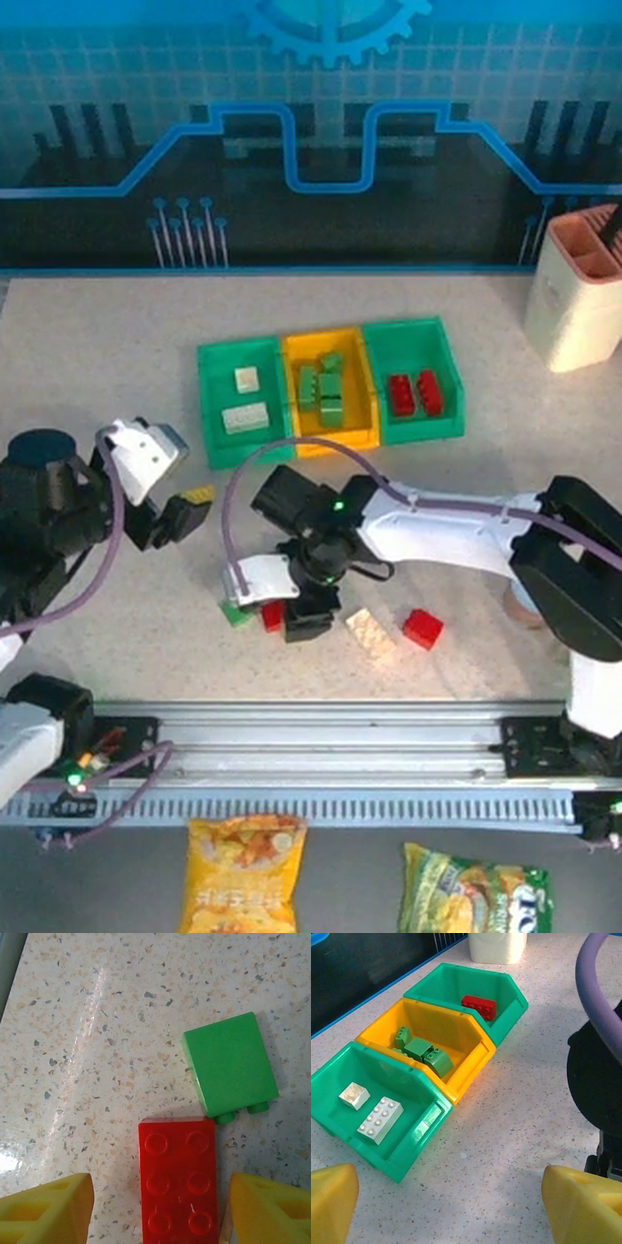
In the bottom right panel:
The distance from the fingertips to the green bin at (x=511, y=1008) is 394 millimeters.
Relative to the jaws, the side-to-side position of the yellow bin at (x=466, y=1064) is 23 millimeters right.
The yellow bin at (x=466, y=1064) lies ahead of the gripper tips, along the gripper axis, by 276 millimeters.
